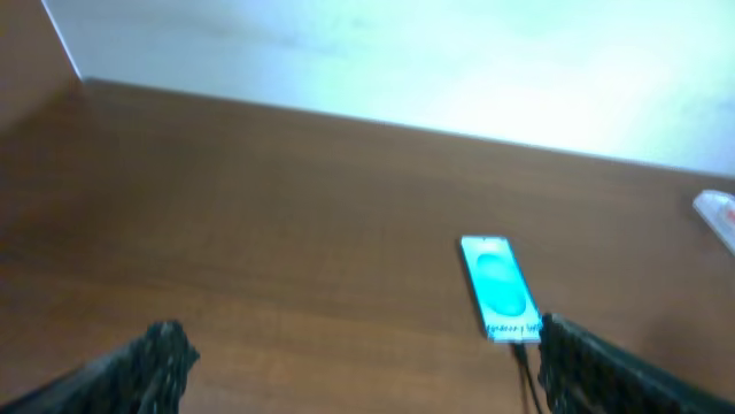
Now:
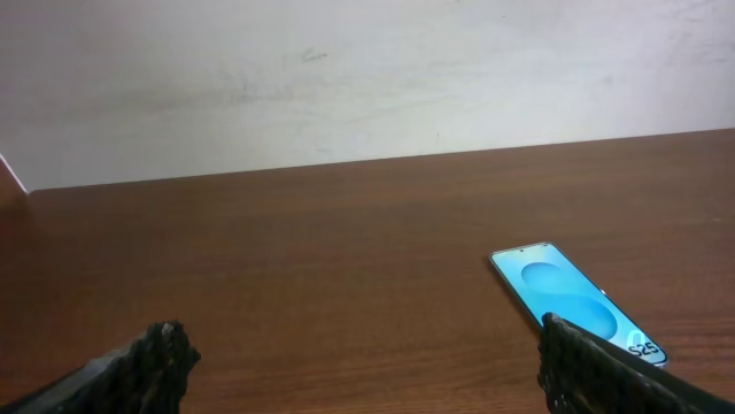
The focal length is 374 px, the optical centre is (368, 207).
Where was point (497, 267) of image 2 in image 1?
[463, 250]
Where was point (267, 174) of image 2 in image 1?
[296, 114]
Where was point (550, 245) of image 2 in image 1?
[505, 240]
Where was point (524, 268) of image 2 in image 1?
[480, 256]
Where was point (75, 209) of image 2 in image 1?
[127, 108]
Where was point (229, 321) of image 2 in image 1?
[263, 244]
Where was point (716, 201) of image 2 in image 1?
[639, 235]
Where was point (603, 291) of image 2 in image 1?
[527, 286]
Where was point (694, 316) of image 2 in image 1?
[577, 316]
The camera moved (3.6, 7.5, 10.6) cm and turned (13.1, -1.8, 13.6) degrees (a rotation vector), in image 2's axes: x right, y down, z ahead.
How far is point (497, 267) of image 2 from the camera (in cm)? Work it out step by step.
Same point in image 1: (463, 250)
Lens distortion: small
With the camera's turn undone = (463, 250) rotated by (-13.1, 1.8, -13.6) degrees = (499, 313)
Shift in y = 313 − 267 = 46 px
Pixels from centre = 313 − 207 = 106 px
Depth = (focal length × move down − pixels from centre × move ahead) / shift = (374 × 7.5 − 106 × 10.6) / 46 = (2805 − 1123.6) / 46 = 1681.4 / 46 = 36.6 cm
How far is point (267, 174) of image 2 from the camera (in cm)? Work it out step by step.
Same point in image 1: (296, 114)
Lens distortion: small
With the camera's turn undone = (296, 114) rotated by (-13.1, 1.8, -13.6) degrees = (300, 218)
Shift in y = 218 − 174 = 44 px
Pixels from centre = 218 − 207 = 11 px
Depth = (focal length × move down − pixels from centre × move ahead) / shift = (374 × 7.5 − 11 × 10.6) / 44 = (2805 − 116.6) / 44 = 2688.4 / 44 = 61.1 cm
